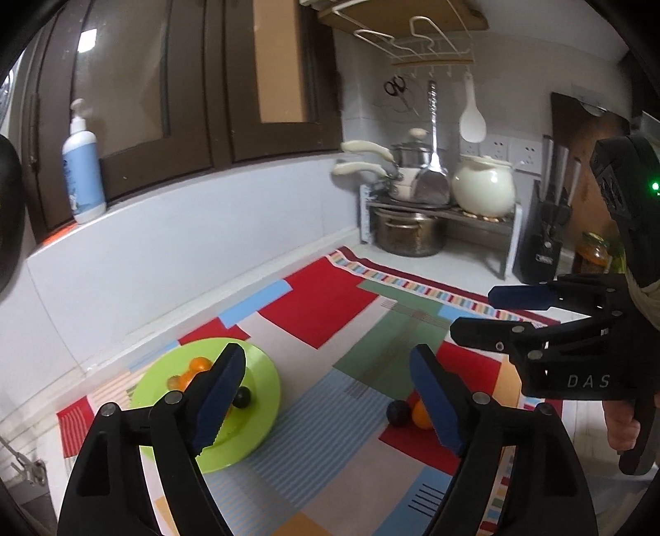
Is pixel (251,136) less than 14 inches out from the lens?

No.

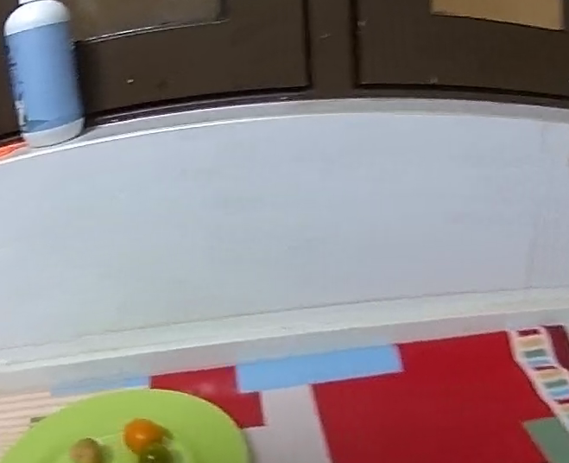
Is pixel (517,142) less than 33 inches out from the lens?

Yes.

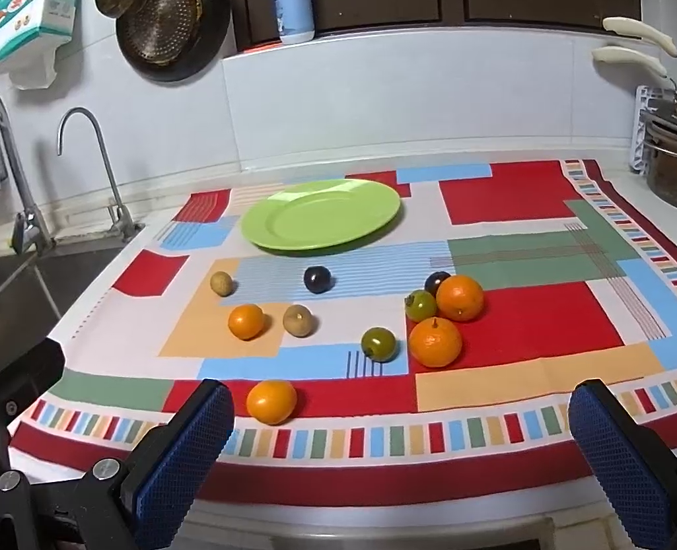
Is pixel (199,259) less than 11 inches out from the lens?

No.

